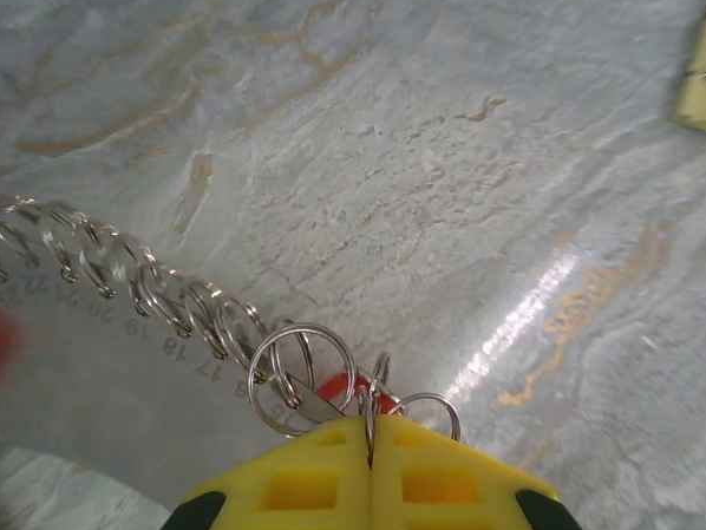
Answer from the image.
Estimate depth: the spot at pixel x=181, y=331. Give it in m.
0.133
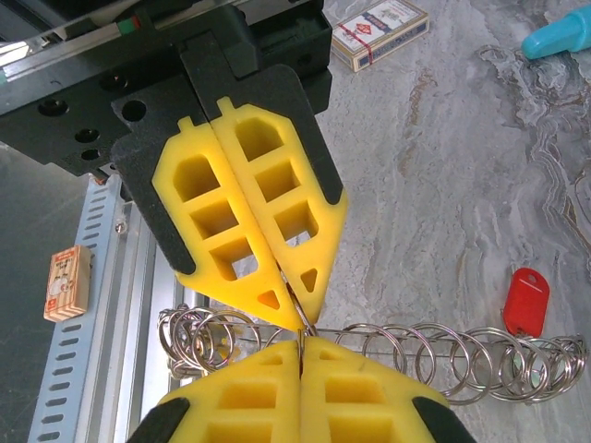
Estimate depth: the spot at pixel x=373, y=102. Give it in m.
0.332
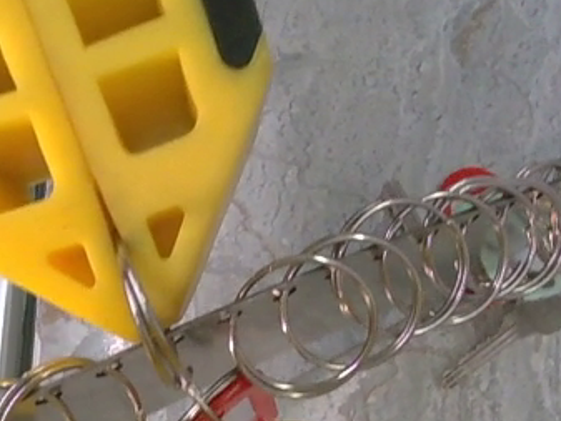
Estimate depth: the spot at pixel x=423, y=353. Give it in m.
0.213
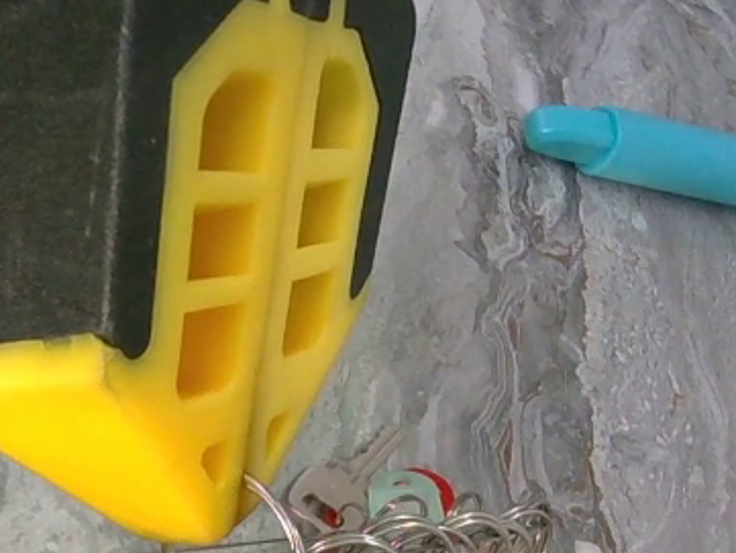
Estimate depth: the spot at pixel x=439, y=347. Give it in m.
0.301
